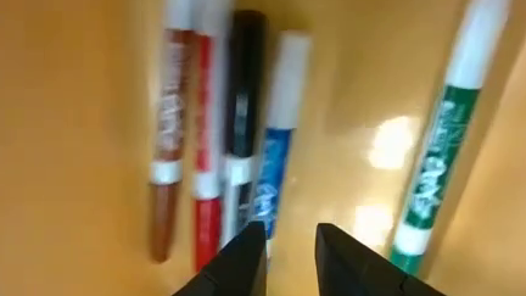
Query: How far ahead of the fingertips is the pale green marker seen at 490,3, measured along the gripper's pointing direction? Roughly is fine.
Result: That'd be 1 centimeter.
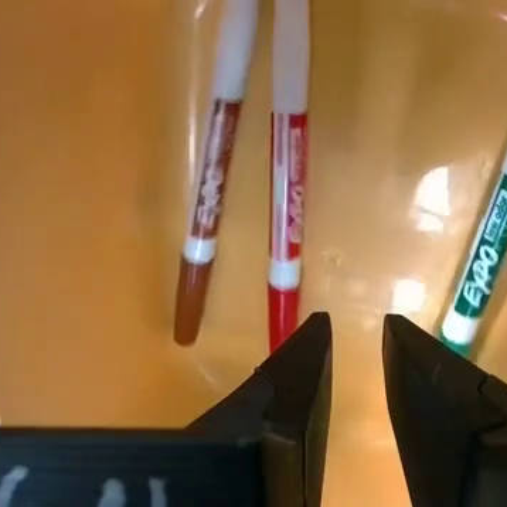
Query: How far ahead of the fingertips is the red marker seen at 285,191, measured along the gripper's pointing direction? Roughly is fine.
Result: That'd be 4 centimeters.
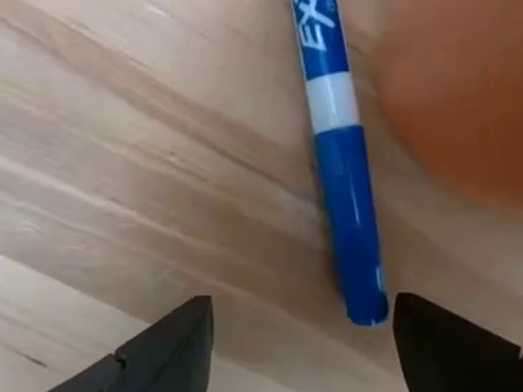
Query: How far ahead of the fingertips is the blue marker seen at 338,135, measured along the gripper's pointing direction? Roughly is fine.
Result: That'd be 1 centimeter.
